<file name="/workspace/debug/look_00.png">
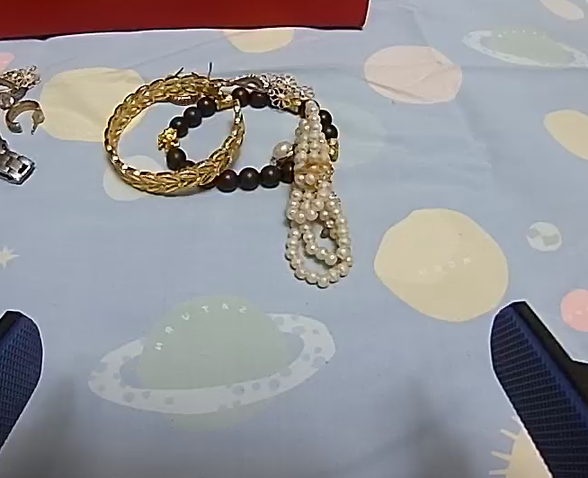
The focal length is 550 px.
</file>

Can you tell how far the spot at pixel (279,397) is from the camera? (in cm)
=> 16.2 cm
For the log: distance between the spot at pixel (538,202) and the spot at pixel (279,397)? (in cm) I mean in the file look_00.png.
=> 12.7 cm
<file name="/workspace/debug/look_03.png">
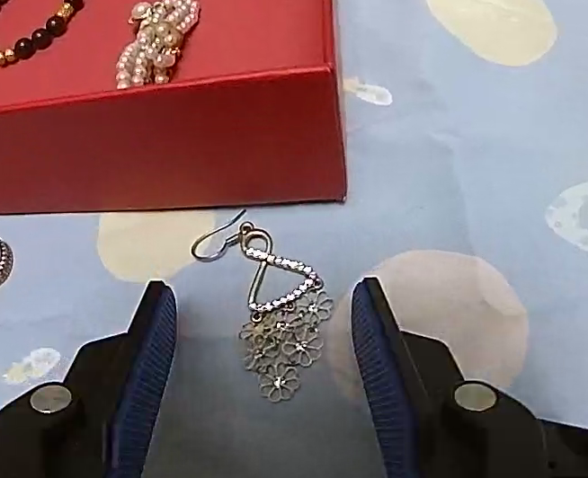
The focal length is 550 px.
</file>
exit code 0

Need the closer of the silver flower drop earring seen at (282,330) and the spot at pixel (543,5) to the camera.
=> the silver flower drop earring seen at (282,330)
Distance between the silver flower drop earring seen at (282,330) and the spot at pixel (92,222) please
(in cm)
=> 6.6 cm
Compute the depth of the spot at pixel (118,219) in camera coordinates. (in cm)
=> 15.5 cm
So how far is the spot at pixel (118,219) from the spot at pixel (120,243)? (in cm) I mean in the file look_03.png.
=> 0.8 cm
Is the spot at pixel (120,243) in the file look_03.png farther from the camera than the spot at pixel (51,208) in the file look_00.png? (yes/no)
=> no
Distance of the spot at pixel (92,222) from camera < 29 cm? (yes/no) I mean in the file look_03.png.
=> yes
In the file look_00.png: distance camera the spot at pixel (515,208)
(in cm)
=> 20.6 cm
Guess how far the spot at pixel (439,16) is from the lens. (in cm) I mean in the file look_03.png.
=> 17.4 cm
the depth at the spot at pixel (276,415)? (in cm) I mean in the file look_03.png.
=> 12.5 cm
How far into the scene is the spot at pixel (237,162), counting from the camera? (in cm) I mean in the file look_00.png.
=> 21.4 cm
